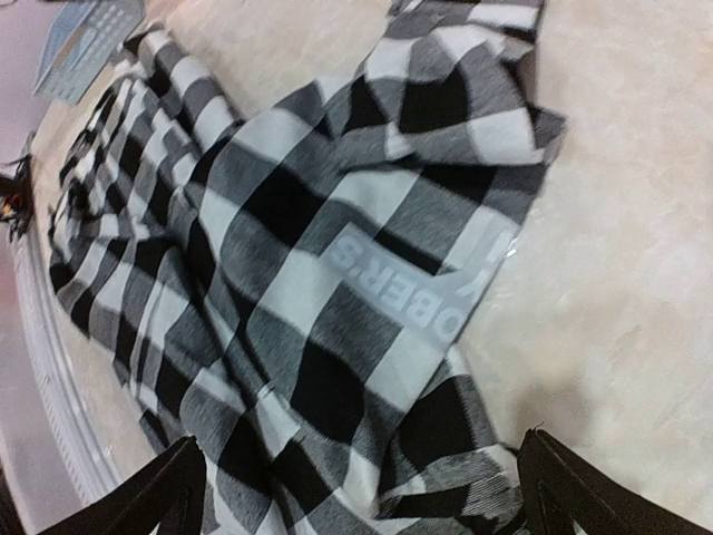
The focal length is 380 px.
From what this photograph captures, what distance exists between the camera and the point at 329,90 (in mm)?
227

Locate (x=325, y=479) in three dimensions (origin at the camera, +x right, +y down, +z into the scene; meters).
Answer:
(-0.017, 0.111, 0.176)

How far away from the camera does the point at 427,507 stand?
15.1 cm

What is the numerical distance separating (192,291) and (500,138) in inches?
8.10

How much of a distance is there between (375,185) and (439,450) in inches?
5.44

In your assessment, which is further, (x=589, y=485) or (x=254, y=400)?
(x=254, y=400)

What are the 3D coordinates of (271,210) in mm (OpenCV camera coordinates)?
(-48, -31, 207)

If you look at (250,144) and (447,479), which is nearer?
(447,479)

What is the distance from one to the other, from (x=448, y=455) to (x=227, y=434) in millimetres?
125

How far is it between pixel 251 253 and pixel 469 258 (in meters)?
0.116

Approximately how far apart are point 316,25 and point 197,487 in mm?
303

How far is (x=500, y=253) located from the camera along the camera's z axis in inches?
6.99

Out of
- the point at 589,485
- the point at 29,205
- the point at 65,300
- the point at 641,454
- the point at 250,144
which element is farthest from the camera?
the point at 29,205

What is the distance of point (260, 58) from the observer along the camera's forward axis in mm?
276

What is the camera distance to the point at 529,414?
0.523ft

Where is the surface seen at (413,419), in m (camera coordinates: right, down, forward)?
(0.026, 0.071, 0.165)

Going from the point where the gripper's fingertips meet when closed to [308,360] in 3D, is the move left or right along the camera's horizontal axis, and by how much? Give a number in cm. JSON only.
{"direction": "left", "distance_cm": 2.6}

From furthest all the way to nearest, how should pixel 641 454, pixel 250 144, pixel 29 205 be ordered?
1. pixel 29 205
2. pixel 250 144
3. pixel 641 454

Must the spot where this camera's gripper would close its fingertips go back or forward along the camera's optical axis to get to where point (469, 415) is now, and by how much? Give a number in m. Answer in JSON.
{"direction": "forward", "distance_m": 0.056}

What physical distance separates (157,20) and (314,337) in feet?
1.606

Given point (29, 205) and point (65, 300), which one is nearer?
point (65, 300)

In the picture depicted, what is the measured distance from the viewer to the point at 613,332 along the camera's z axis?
0.488 ft

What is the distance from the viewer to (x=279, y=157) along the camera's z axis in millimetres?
211

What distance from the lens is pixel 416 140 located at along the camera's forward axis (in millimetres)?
177

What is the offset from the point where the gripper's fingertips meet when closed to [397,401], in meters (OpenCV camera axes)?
(0.017, 0.011, 0.078)

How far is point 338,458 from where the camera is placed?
168 mm

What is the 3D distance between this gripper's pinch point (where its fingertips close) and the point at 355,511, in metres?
0.100
